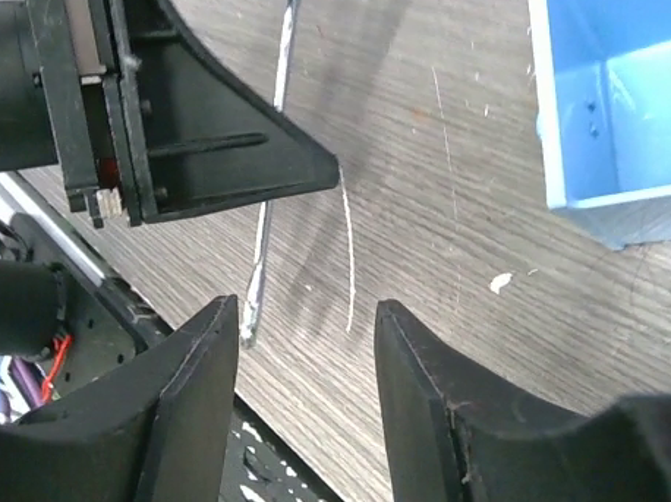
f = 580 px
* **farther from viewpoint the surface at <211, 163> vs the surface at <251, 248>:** surface at <251, 248>
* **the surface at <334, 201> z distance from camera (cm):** 27.6
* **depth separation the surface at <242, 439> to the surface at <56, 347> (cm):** 8.4
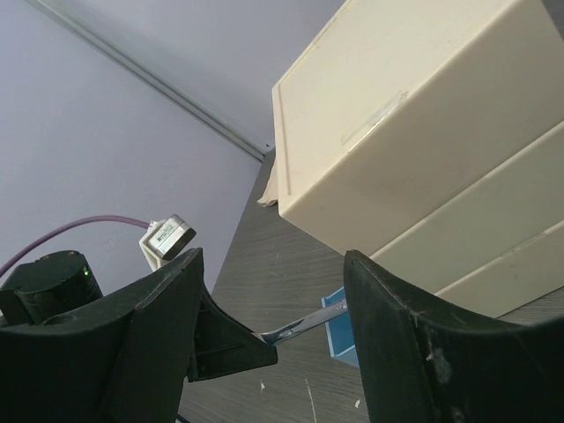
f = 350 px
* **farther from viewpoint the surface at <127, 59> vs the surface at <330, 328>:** surface at <127, 59>
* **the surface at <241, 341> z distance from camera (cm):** 33.5
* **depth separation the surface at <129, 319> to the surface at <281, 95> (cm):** 27.8
